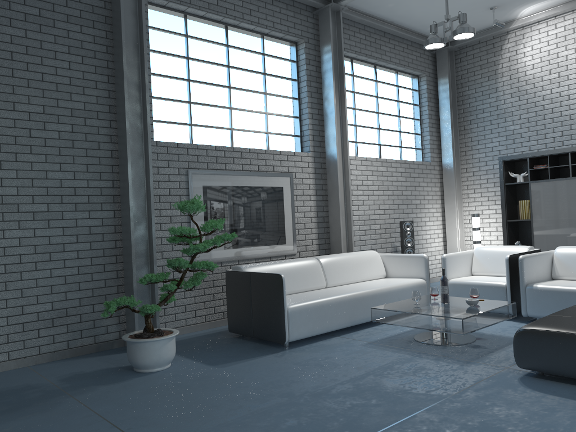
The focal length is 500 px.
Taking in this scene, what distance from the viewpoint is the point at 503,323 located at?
4.91m

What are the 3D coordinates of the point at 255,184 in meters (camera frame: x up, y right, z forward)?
(0.37, -0.39, 5.87)

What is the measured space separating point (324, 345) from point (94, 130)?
114 inches

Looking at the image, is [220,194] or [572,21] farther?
[572,21]

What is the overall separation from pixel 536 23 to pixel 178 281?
22.1 feet

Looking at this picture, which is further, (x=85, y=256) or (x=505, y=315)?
(x=85, y=256)

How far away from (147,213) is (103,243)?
490mm

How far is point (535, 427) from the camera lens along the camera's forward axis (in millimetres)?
2512

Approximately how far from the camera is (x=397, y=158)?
8.08 metres

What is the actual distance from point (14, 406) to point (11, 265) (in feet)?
4.49

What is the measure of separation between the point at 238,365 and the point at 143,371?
73 cm

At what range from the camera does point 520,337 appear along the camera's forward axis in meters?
3.29

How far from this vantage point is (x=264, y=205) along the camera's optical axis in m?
5.94

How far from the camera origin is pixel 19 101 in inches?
168

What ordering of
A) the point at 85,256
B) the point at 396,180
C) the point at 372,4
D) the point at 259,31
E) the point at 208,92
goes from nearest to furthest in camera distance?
the point at 85,256 < the point at 208,92 < the point at 259,31 < the point at 372,4 < the point at 396,180

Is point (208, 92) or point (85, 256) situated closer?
point (85, 256)

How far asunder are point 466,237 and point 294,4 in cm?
472

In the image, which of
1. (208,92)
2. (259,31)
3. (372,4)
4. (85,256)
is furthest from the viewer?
(372,4)

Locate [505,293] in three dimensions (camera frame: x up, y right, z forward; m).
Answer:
(-0.79, 2.21, 5.08)

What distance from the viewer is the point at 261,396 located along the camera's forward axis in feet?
10.4

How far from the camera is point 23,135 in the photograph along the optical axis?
427 centimetres

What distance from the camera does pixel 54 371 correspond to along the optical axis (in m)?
4.01

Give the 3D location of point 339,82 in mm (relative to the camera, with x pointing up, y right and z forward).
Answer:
(1773, 683, 6620)
